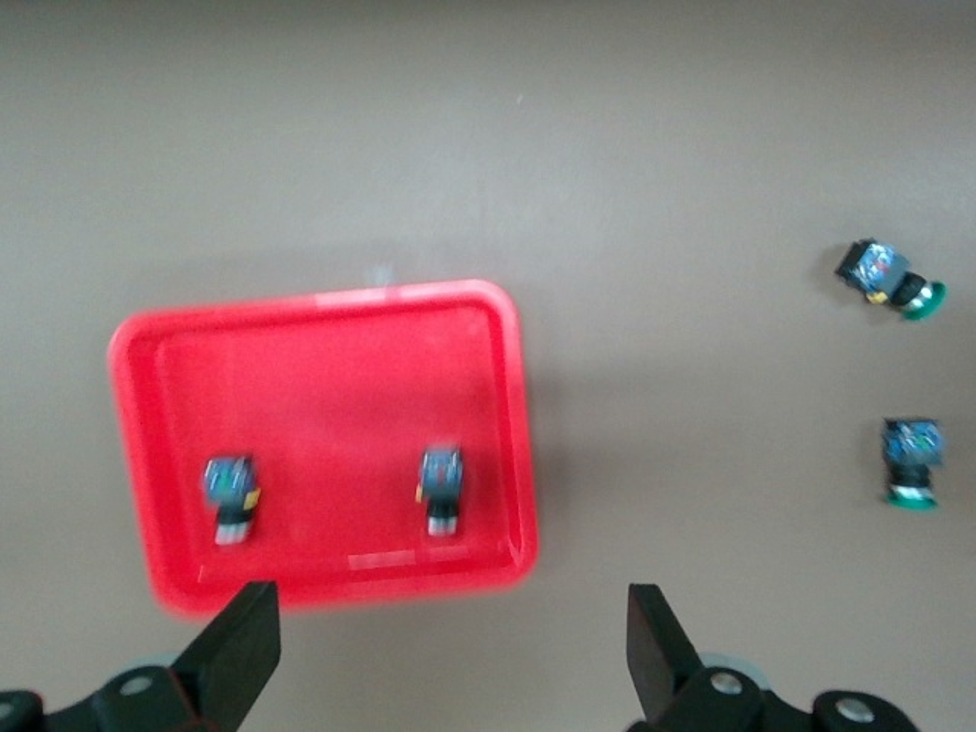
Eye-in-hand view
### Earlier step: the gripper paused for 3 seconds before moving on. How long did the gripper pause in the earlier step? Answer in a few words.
3 seconds

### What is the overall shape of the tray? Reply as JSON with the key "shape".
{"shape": "rectangle with rounded corners"}

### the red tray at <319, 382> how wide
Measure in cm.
33.1 cm.

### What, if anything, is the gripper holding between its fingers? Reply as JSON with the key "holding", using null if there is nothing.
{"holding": null}

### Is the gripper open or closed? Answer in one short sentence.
The gripper is open.

